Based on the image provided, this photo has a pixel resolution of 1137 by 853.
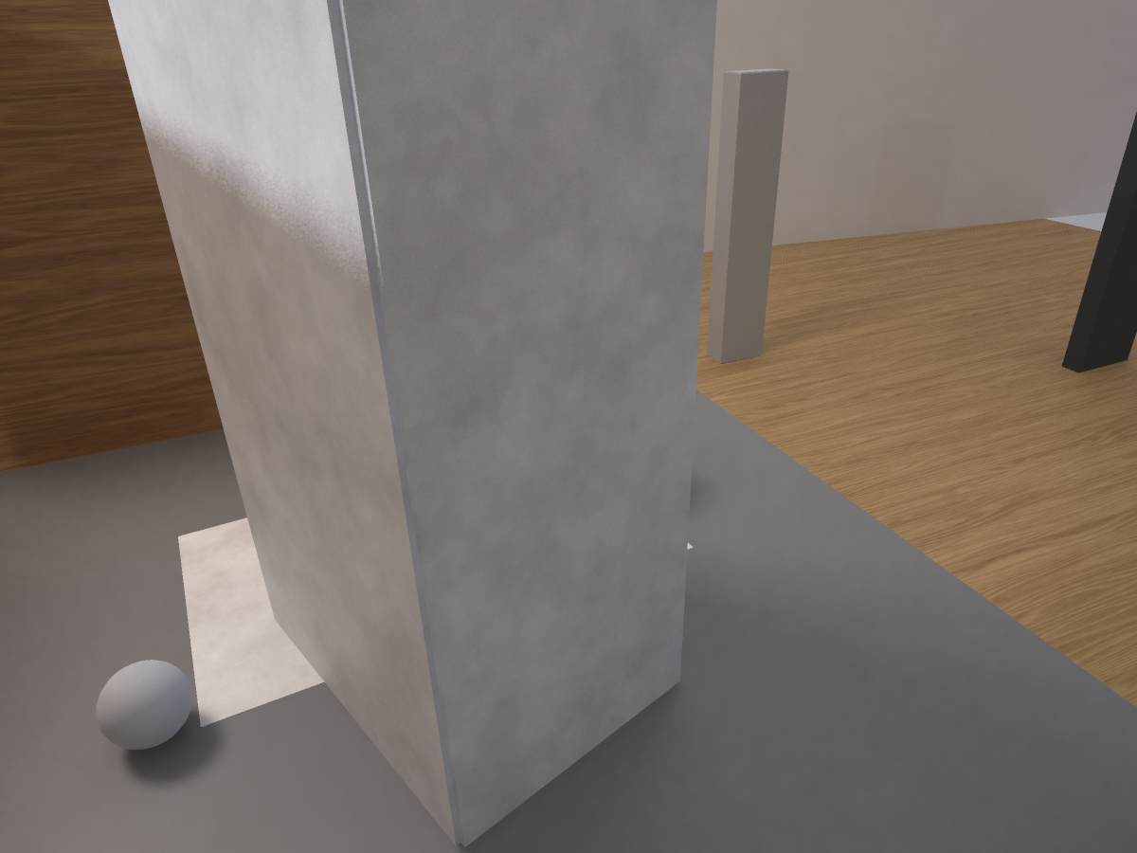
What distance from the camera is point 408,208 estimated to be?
28.9cm

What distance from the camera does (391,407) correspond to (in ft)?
1.045

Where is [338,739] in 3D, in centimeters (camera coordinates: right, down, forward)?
(-15.6, 21.3, 52.3)

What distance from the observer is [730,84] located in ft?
8.267

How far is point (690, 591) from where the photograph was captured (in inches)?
25.46

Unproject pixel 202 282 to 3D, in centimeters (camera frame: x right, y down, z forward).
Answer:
(-22.1, -8.7, 46.5)

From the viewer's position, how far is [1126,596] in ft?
5.655

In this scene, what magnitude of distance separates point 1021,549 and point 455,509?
1.937 m

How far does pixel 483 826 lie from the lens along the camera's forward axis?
0.457 metres

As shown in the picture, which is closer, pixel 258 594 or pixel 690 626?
pixel 690 626

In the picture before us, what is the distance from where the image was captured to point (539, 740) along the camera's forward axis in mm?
465

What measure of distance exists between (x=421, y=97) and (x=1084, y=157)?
560.5 centimetres

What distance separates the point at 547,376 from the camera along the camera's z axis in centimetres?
36.6

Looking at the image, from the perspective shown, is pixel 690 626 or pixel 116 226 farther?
pixel 116 226

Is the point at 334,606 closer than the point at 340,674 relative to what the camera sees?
Yes

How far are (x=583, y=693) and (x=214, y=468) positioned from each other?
558mm

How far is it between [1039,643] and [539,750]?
0.393 metres

